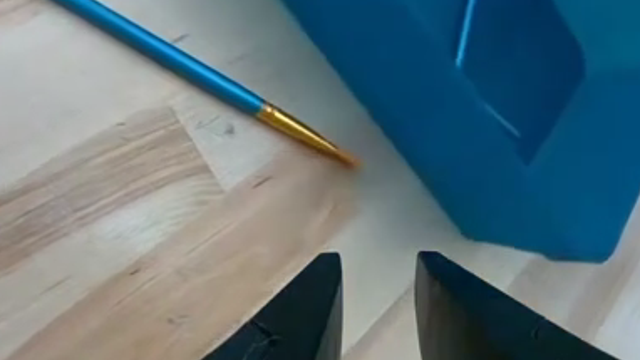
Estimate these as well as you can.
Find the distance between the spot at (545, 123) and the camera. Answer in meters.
The spot at (545, 123) sits about 0.317 m away.
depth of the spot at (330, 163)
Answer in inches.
Depth: 9.5 in.
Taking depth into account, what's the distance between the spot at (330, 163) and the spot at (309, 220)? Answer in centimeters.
They're about 2.8 cm apart.
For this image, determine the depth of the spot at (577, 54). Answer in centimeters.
It's roughly 33.8 cm from the lens.
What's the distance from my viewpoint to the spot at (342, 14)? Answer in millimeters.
It's roughly 216 mm from the lens.
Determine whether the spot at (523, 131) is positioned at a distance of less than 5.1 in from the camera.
No.
